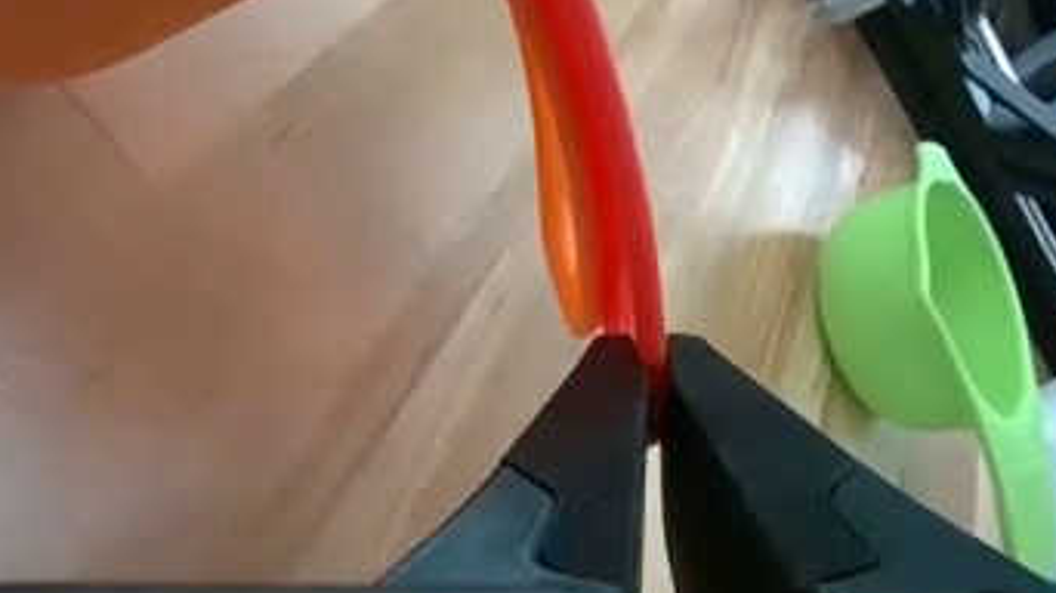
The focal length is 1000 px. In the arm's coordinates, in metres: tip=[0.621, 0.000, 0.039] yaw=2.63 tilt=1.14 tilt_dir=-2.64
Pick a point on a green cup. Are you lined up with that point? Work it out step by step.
Green cup: pixel (918, 298)
Going straight down, the gripper lands at: (392, 464)
Offset right in the picture ≈ 0.127 m
Offset up in the picture ≈ 0.062 m
Picture right, in the arm's axes = (cos(yaw), sin(yaw)) = (cos(2.63), sin(2.63)) = (-0.872, 0.490)
Picture up, in the arm's axes = (-sin(yaw), cos(yaw)) = (-0.490, -0.872)
Move = offset right * picture right + offset up * picture up = 0.127 * (-0.872, 0.490) + 0.062 * (-0.490, -0.872) = (-0.141, 0.008) m
New position = tip + move = (0.621, 0.000) + (-0.141, 0.008) = (0.480, 0.008) m
Distance to move = sqrt((-0.141)^2 + 0.008^2) = 0.141 m
Lined up (within 0.02 m)? 0.141 >= 0.02, so no
